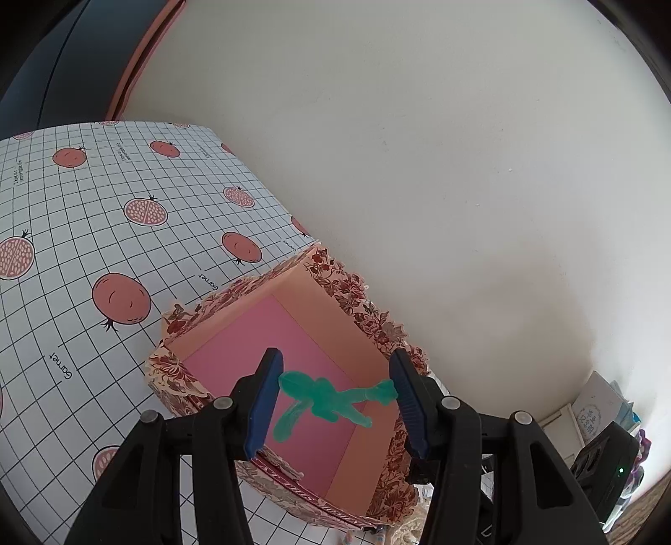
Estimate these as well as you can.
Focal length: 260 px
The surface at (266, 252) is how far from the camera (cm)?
42.5 cm
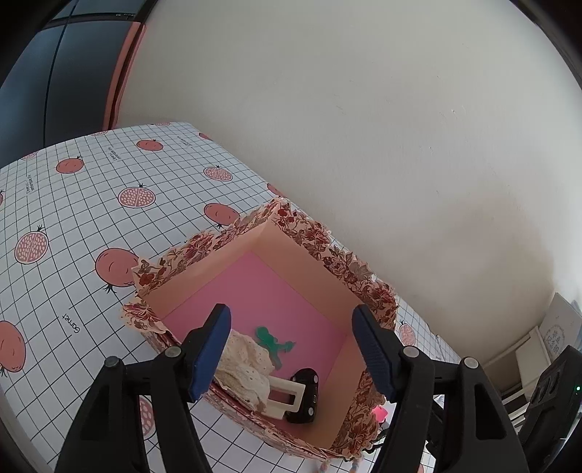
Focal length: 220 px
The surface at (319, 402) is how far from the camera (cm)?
23.9 cm
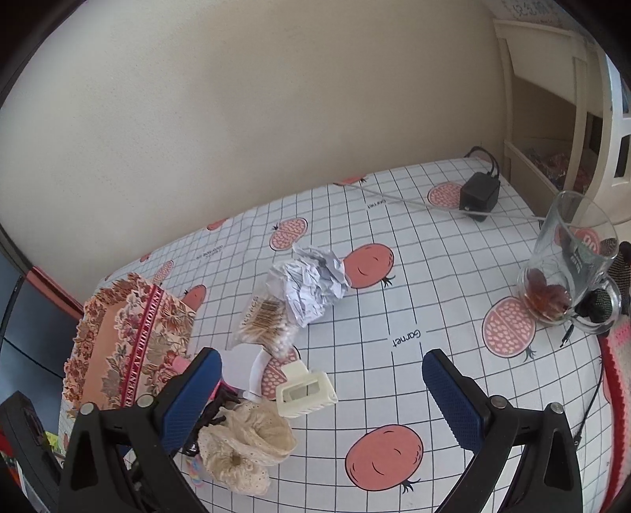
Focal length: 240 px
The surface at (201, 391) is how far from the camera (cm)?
8.5 cm
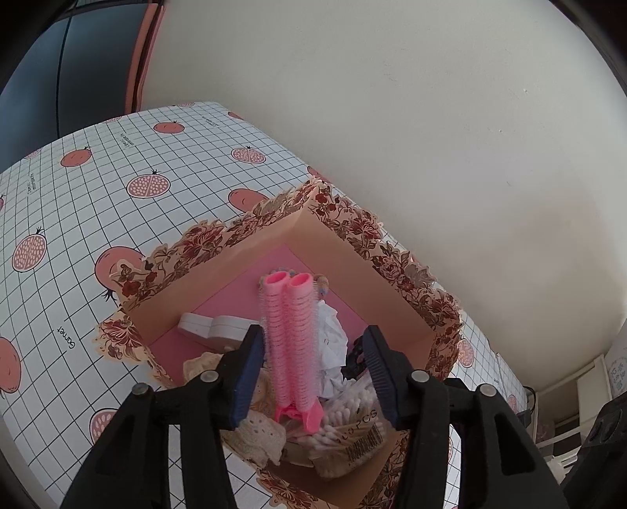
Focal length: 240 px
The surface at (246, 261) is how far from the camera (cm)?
25.6 cm
